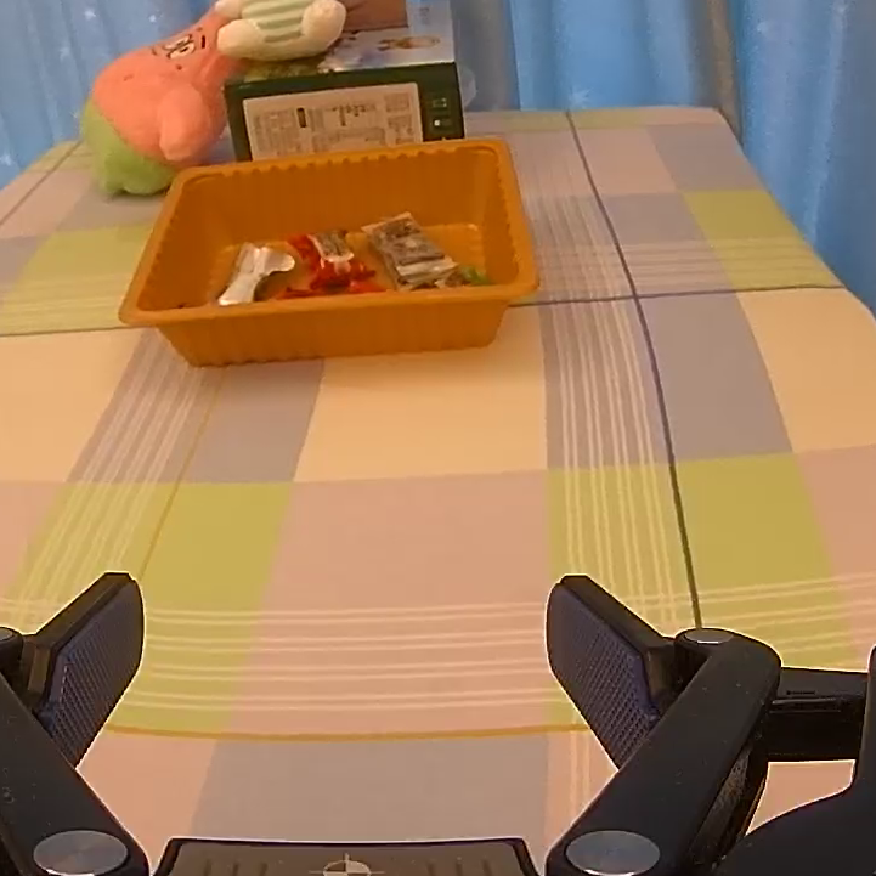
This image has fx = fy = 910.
Looking at the orange tray, how wide is it? 10.8 inches
how far away is the orange tray from the camera in this shot 23.3 inches
